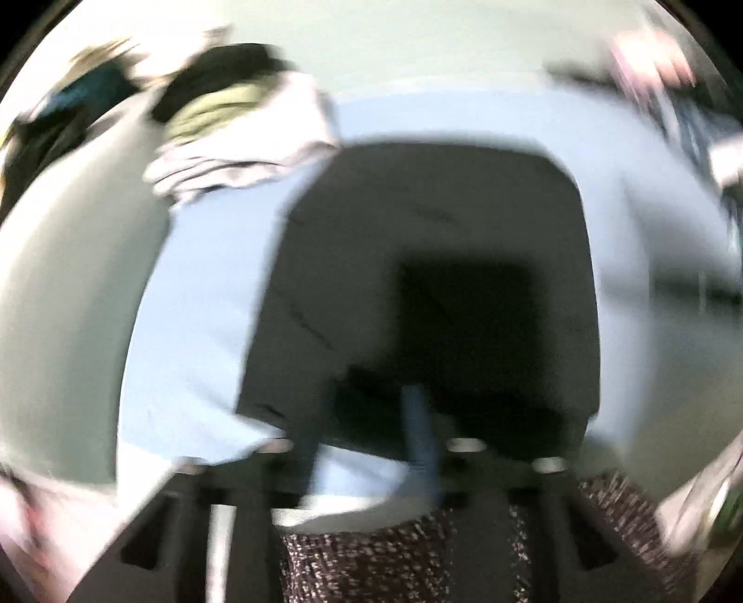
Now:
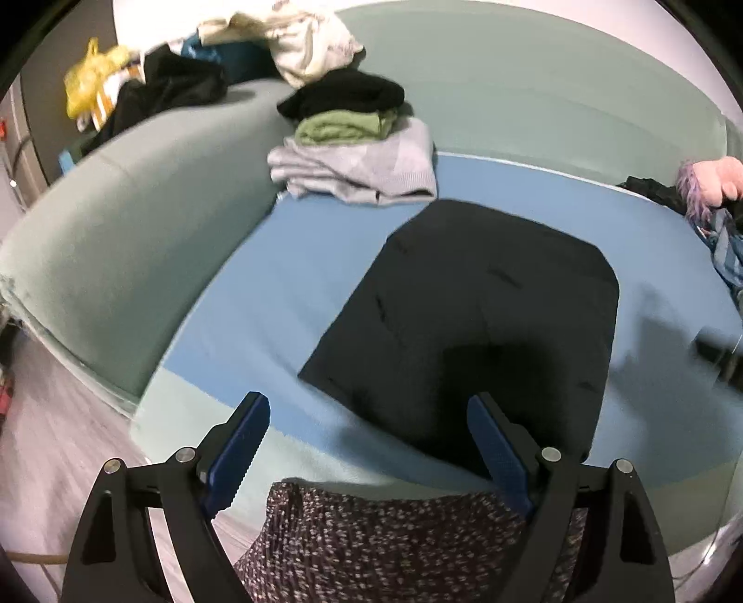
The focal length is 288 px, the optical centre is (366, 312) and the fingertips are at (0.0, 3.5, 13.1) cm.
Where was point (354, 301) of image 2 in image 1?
[267, 307]
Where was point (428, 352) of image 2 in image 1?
[361, 344]
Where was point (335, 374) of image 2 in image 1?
[270, 400]
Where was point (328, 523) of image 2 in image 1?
[317, 576]
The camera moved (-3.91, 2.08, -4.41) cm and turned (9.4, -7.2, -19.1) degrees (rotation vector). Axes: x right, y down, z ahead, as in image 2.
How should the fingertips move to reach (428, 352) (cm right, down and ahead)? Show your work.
In image 1: (361, 344)
Lens distortion: small
Without the rotation = (361, 344) rotated by (-9.4, 7.2, 19.1) degrees = (379, 395)
Disparity in x = 379 − 428 = -49 px
Pixels from centre = 379 − 366 = 13 px
Depth = (focal length × move right − pixels from centre × move ahead) / disparity = (288 × (-3.91) − 13 × (-4.41)) / (-49) = (-1126.08 − (-57.33)) / (-49) = -1068.75 / (-49) = 21.8 cm
Right of the camera = (x − centre x) × depth / focal length = (428 − 366) × 21.8 / 288 = 4.7 cm
Down from the camera = (y − centre y) × depth / focal length = (352 − 312) × 21.8 / 288 = 3.0 cm
Offset = (right, down, depth) − fingertips = (4.7, 3.0, 21.8) − (0.0, 3.5, 13.1) = (4.7, -0.5, 8.7) cm
If I closed now, would that point be between the fingertips? no
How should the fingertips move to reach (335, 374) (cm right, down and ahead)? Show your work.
In image 1: (270, 400)
Lens distortion: too large to triangulate
Depth by eye ≈ 22.4 cm
Right of the camera = (x − centre x) × depth / focal length = (335 − 366) × 22.4 / 288 = -2.4 cm
Down from the camera = (y − centre y) × depth / focal length = (374 − 312) × 22.4 / 288 = 4.8 cm
Offset = (right, down, depth) − fingertips = (-2.4, 4.8, 22.4) − (0.0, 3.5, 13.1) = (-2.4, 1.3, 9.3) cm
If I closed now, would that point be between the fingertips? no
